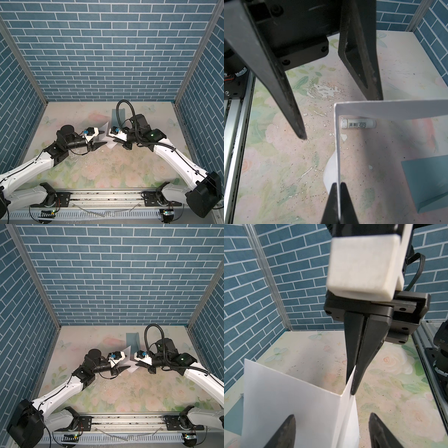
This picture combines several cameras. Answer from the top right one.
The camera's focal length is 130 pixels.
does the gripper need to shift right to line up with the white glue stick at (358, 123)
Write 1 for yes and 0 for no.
1
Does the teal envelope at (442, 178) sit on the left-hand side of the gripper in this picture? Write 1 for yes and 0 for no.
0
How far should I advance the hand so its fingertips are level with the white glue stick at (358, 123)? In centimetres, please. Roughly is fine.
24 centimetres.
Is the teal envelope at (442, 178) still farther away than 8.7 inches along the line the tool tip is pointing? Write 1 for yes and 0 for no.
0
